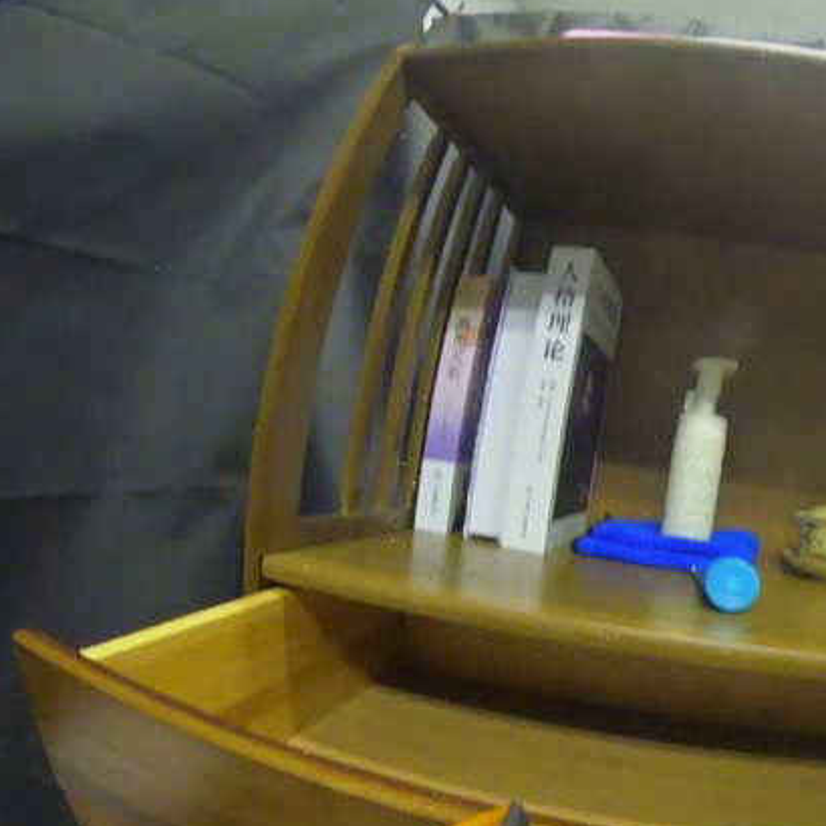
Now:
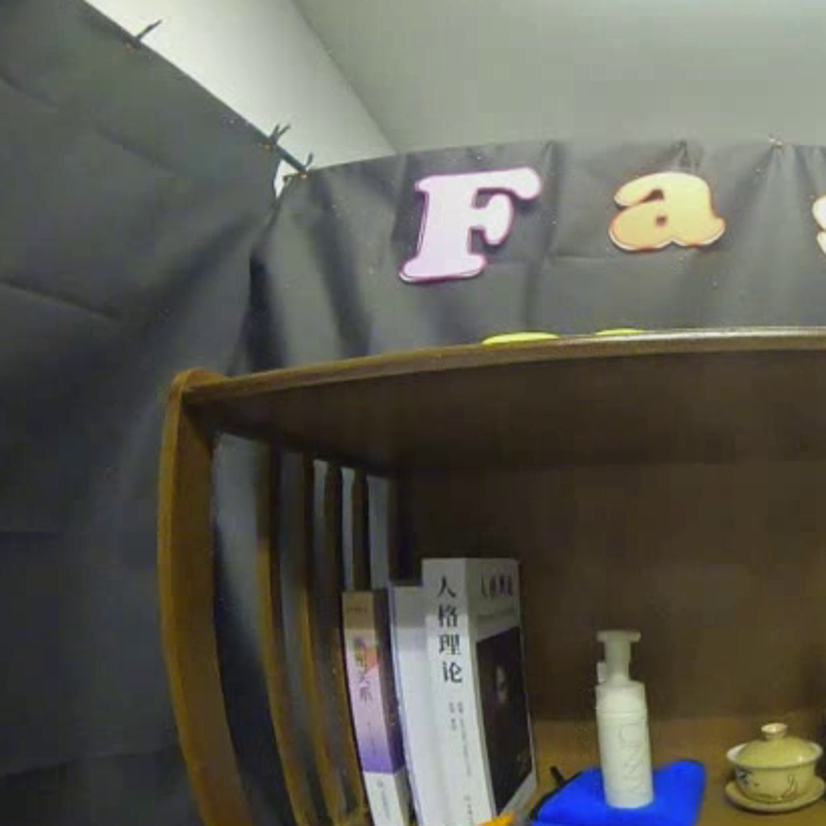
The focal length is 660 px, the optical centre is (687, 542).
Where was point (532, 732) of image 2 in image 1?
[597, 470]
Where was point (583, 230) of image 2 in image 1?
hidden
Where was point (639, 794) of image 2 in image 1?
[699, 531]
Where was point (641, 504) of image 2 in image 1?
[751, 281]
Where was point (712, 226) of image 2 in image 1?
out of view
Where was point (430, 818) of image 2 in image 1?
[478, 518]
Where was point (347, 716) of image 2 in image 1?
[427, 398]
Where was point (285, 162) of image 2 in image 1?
[435, 7]
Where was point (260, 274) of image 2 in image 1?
hidden
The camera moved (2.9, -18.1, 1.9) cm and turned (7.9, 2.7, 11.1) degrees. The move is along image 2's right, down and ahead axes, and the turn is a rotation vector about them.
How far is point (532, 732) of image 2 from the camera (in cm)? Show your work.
In image 1: (597, 470)
Lens distortion: too large to triangulate
Depth by eye ≈ 62.5 cm
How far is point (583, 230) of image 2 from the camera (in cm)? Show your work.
In image 1: hidden, so can't triangulate
Depth by eye ≈ 132.3 cm
